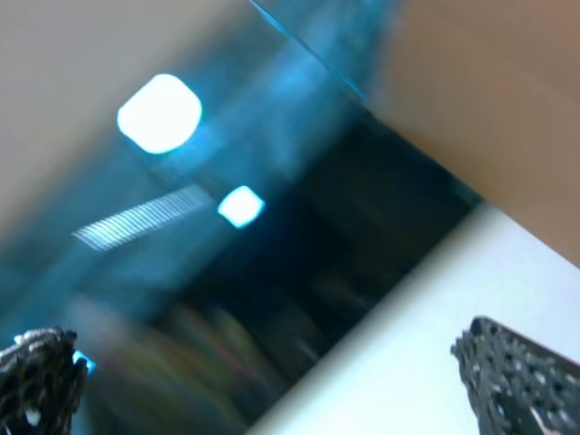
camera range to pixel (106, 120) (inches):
48.6
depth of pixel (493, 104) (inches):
28.7
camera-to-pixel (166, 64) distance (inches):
48.1
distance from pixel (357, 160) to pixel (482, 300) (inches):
23.6
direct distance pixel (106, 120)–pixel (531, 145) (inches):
45.7
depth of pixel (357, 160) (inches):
52.5
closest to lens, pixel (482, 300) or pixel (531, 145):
pixel (531, 145)
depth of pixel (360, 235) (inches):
46.4
